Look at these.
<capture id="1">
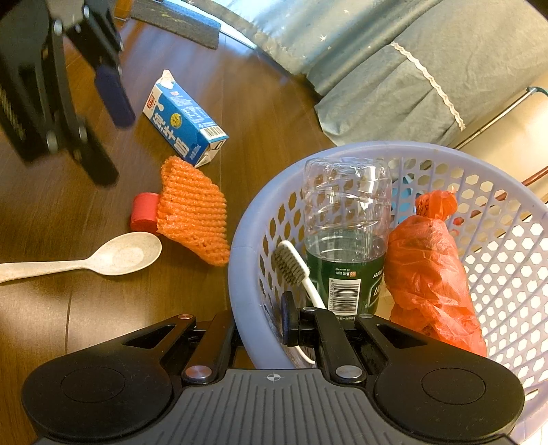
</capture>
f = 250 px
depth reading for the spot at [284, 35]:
71.2cm
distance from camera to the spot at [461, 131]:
55.1cm
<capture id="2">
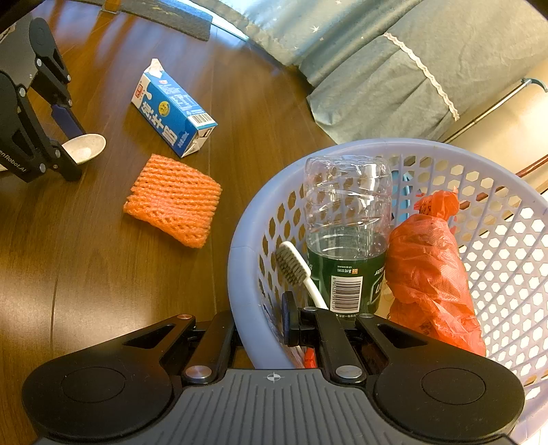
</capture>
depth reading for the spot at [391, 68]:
55.9cm
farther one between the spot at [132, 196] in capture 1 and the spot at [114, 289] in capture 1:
The spot at [132, 196] in capture 1
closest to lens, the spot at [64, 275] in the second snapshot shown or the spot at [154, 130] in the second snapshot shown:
The spot at [64, 275] in the second snapshot shown
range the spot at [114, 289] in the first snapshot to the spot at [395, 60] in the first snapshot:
84.0cm
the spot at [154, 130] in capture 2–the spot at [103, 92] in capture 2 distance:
10.7cm
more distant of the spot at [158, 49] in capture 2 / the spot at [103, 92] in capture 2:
The spot at [158, 49] in capture 2
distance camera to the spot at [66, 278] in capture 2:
15.8cm
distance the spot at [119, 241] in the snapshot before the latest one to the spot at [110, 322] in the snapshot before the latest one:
7.4cm
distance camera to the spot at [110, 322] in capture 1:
17.2cm
